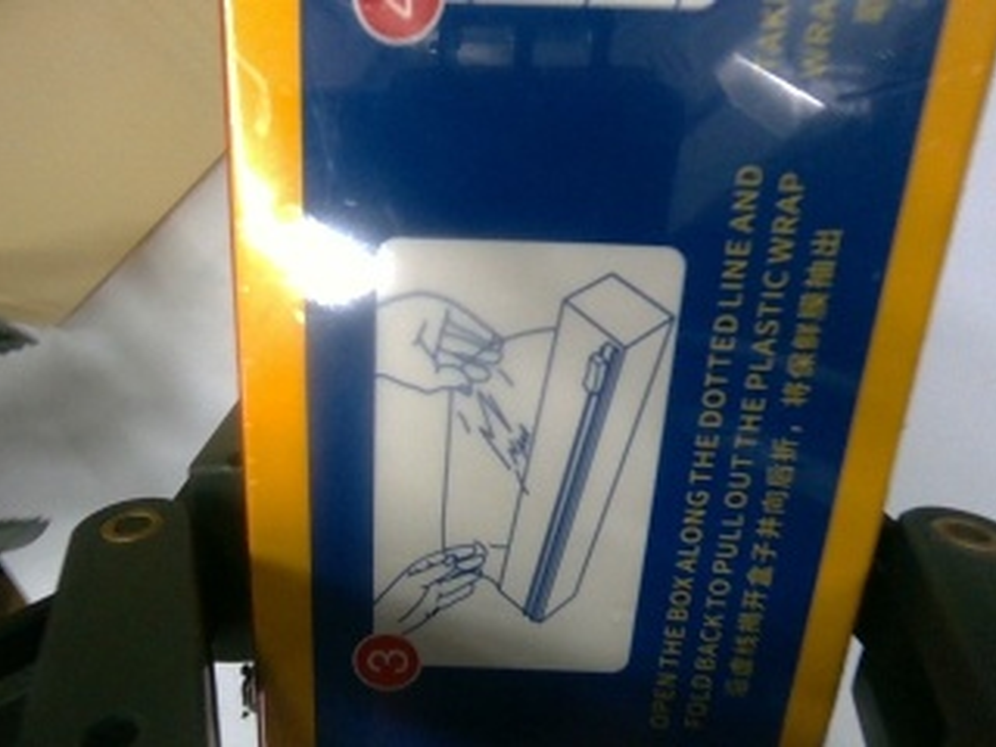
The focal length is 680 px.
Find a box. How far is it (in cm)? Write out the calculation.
Location: (592, 206)
Edge pixels: (244, 371), (913, 371)
Size in pixels = 913 − 244 = 669 px
Actual size ≈ 6.4 cm
Depth = focal length × actual size / size in pixels = 680 × 6.4 / 669 = 6.5 cm
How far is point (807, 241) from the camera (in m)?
0.061
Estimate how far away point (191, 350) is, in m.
0.324
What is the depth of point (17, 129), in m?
0.245
